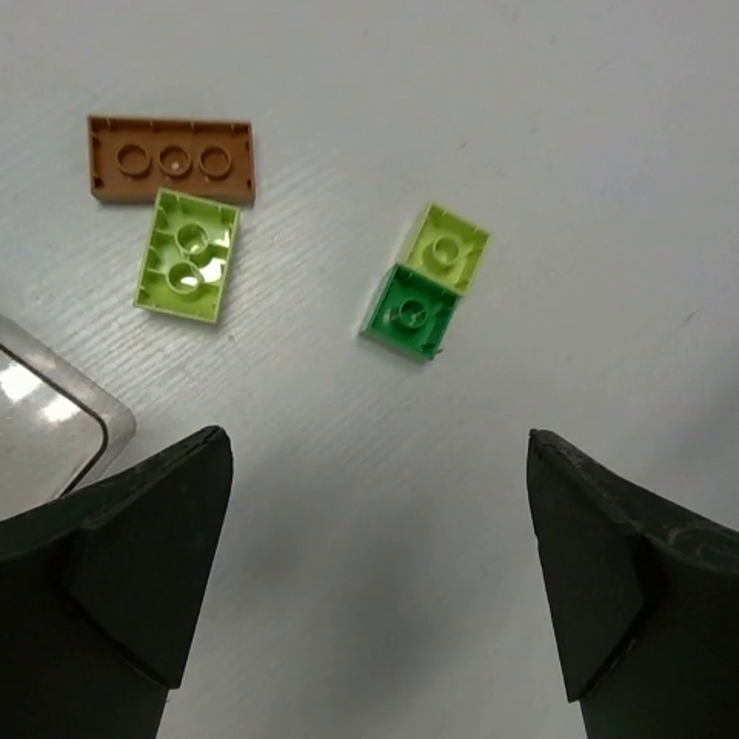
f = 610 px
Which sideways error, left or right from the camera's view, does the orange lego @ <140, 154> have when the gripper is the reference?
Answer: left
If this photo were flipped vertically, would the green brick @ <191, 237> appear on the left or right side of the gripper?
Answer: left
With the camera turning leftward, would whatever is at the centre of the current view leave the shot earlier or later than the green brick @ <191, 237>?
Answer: earlier
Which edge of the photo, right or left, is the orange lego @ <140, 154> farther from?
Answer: right
